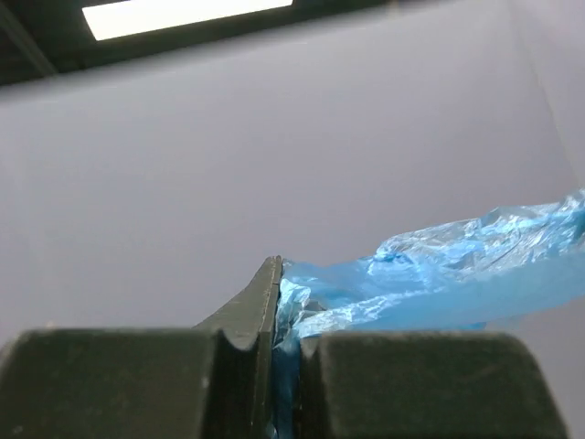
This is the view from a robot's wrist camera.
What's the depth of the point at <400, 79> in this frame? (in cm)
61.5
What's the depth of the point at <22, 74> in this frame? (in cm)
211.7
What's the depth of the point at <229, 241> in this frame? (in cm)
50.8
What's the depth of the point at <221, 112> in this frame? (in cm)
54.4
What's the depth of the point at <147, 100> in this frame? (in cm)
52.3
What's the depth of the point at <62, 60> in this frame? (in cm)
218.3
